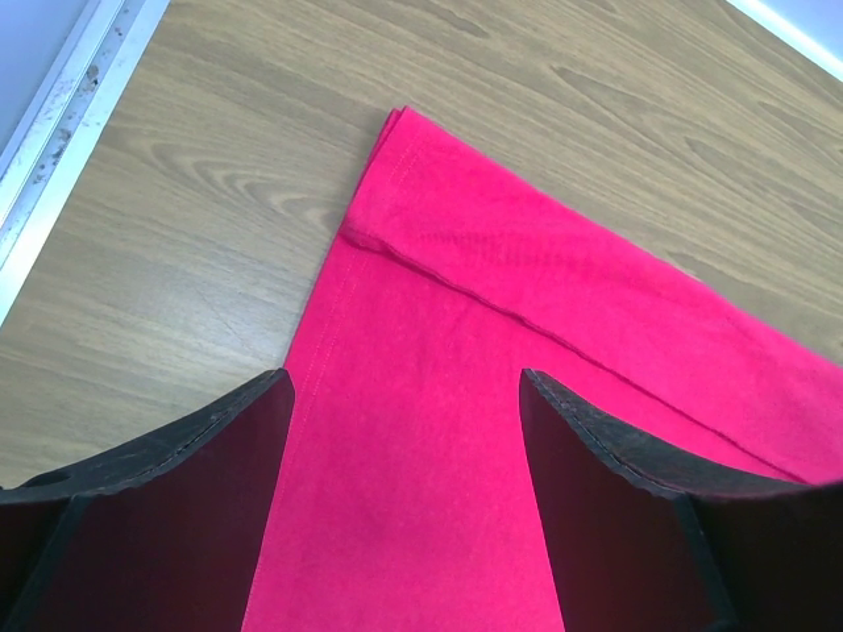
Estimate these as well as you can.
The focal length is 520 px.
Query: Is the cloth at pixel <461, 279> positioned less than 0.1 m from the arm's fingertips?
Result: no
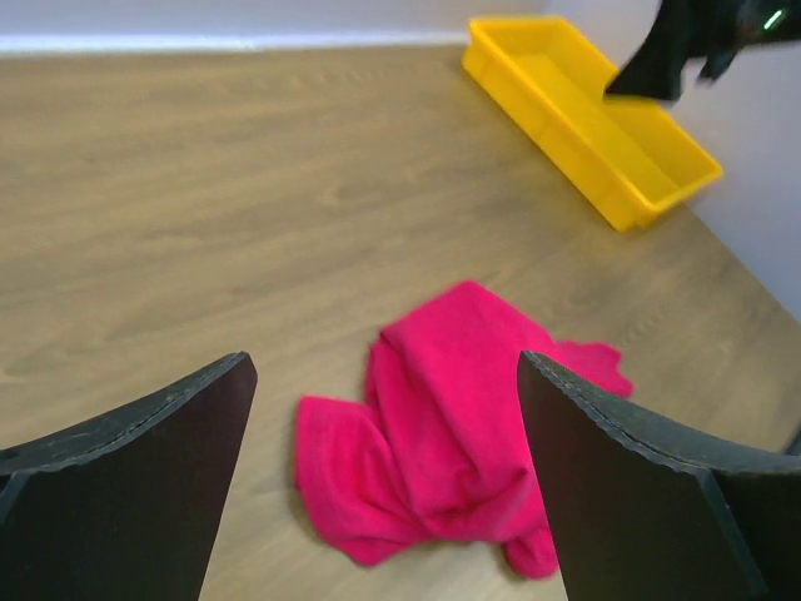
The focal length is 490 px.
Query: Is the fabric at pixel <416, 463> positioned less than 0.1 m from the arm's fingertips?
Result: no
